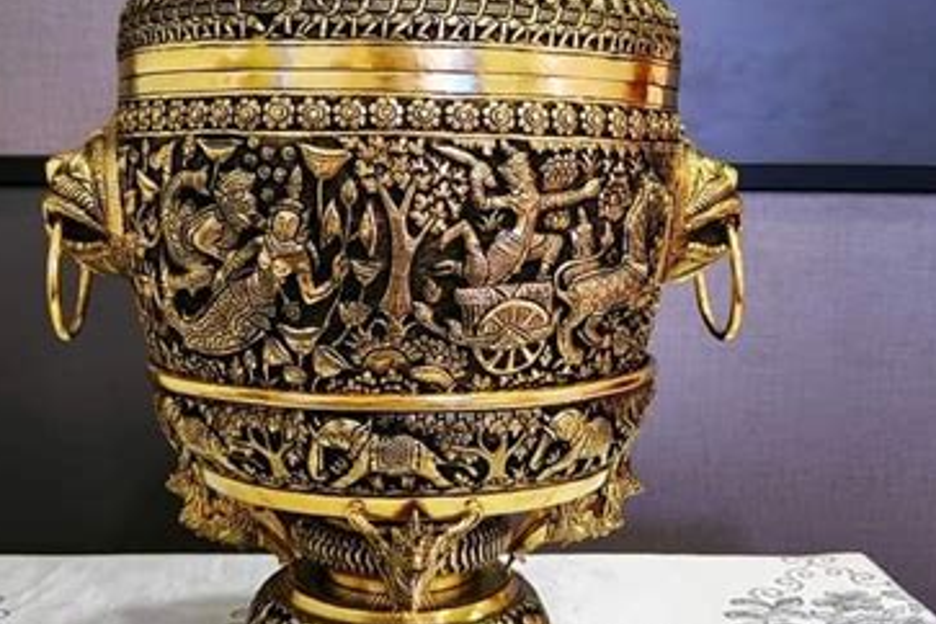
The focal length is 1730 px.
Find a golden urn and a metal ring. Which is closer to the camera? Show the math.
Golden urn: at (393, 287), depth ≈ 68.2 cm
Metal ring: at (733, 292), depth ≈ 80.7 cm
Depths: 68.2 < 80.7
Answer: golden urn
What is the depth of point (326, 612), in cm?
78.2
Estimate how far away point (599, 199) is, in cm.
70.7
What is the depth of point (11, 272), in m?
1.13
